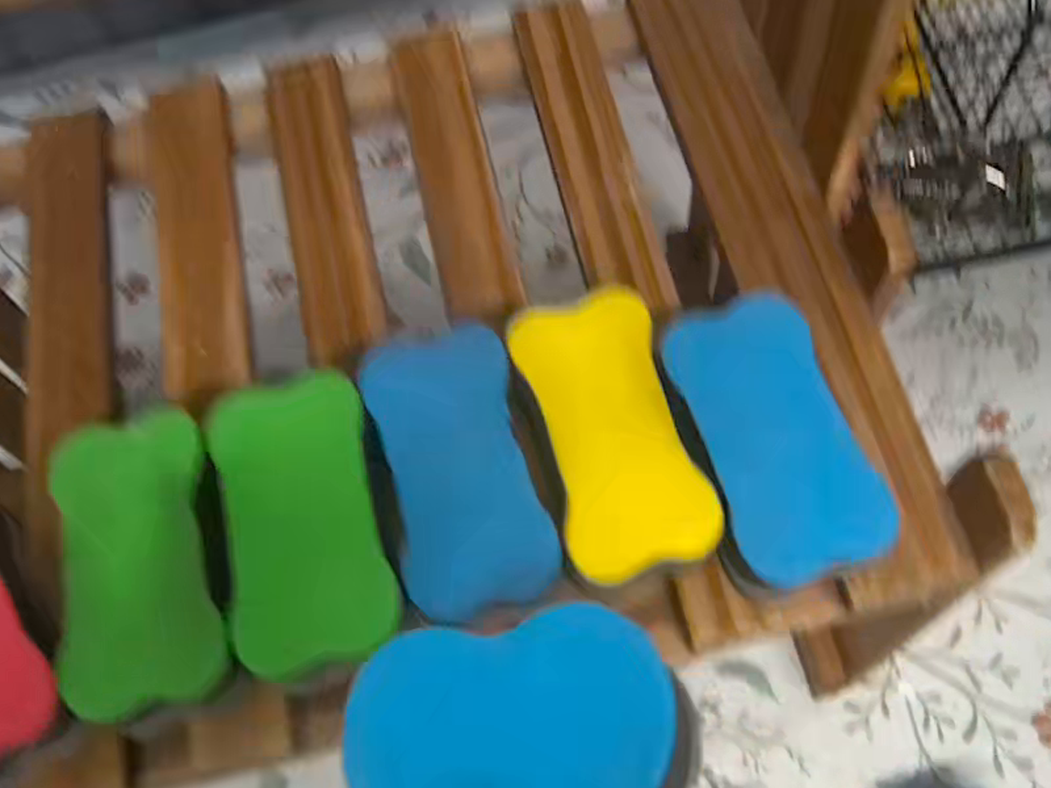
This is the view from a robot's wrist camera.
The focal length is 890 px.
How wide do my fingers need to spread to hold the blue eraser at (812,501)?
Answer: 0.035 m.
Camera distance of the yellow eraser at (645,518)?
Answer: 0.208 m.
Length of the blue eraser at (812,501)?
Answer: 0.069 m.
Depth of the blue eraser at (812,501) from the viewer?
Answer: 0.209 m.
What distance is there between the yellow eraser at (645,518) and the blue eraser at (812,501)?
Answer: 0.040 m.
